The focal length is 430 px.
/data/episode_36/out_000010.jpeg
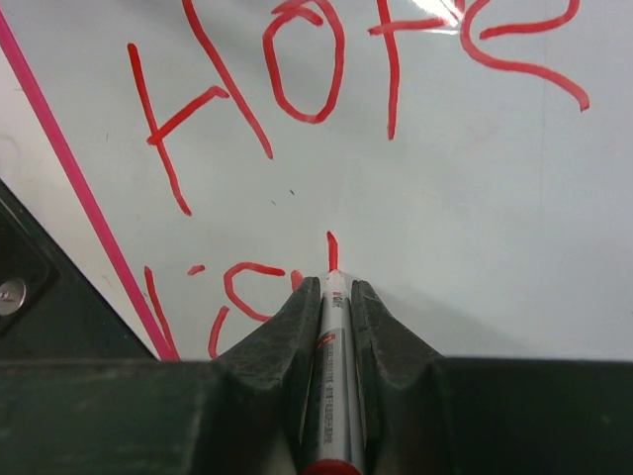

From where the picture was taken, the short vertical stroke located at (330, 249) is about 7.1 inches away.
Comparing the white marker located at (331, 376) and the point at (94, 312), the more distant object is the point at (94, 312).
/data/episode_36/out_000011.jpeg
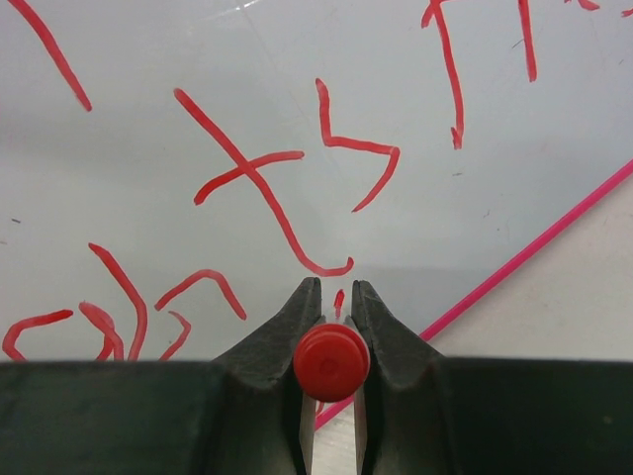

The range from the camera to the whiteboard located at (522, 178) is 7.0 inches.
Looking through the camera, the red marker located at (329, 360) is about 3.1 inches away.
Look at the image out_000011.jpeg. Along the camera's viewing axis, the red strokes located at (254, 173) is 6.0 inches out.
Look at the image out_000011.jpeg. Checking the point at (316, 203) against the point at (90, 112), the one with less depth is the point at (90, 112).
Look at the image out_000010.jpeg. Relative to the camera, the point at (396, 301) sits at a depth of 7.3 inches.
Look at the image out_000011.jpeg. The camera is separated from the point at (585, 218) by 8.0 inches.
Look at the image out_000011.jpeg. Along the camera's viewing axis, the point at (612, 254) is 7.7 inches out.
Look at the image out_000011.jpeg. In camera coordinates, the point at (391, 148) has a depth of 6.3 inches.
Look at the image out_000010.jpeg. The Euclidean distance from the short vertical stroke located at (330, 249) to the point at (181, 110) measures 3.1 inches.
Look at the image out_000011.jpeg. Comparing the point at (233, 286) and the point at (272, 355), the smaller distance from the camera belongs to the point at (272, 355).
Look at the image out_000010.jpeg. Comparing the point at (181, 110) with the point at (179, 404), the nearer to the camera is the point at (179, 404).
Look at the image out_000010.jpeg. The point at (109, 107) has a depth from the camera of 6.5 inches.
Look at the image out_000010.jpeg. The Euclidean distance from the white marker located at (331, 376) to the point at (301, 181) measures 3.7 inches.
